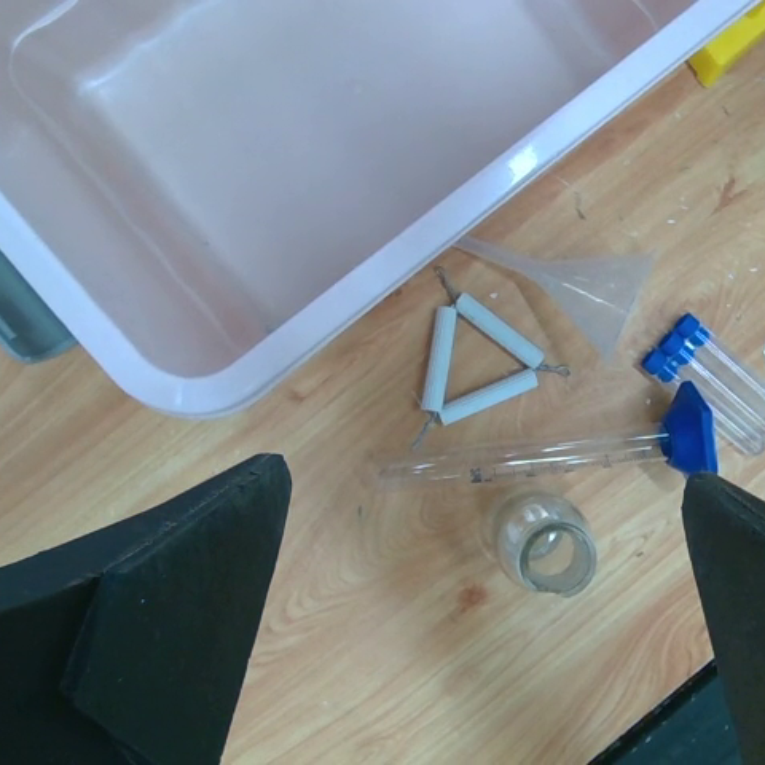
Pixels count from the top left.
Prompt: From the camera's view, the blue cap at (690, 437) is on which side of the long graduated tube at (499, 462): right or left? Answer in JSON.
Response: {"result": "right"}

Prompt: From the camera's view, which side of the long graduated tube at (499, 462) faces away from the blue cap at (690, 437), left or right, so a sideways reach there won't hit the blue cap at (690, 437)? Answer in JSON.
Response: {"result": "left"}

